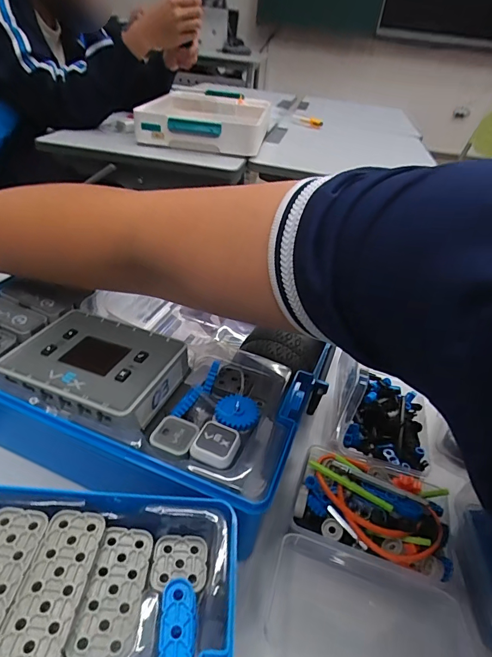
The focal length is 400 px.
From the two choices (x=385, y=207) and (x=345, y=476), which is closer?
(x=385, y=207)

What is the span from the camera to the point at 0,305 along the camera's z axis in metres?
0.30

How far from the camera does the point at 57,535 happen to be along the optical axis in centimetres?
17.9

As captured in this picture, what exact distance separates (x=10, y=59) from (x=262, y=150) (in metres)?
0.63

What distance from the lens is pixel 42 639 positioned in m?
0.15

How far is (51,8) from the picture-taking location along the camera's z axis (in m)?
1.01

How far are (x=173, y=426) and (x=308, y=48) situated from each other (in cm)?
282.1

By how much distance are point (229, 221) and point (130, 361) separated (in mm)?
109

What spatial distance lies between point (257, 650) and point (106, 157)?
37.42 inches

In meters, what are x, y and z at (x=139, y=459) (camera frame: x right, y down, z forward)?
(-0.057, 0.070, 0.215)

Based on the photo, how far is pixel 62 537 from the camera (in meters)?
0.18

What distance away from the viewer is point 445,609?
22.1 centimetres

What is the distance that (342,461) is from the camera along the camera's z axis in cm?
27.0

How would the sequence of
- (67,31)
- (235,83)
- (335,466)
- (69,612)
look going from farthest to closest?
(235,83)
(67,31)
(335,466)
(69,612)

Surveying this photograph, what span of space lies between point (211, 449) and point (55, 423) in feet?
0.30

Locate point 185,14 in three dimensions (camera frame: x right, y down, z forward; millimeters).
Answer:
(-126, -654, 834)

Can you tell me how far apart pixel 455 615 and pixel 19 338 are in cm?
31.5

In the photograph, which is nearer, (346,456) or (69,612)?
(69,612)

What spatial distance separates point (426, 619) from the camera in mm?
220

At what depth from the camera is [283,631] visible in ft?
0.71

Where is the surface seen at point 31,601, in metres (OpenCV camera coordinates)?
(-0.085, 0.109, 0.159)

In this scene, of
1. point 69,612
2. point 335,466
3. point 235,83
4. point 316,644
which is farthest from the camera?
point 235,83

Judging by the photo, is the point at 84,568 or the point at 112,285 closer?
the point at 84,568
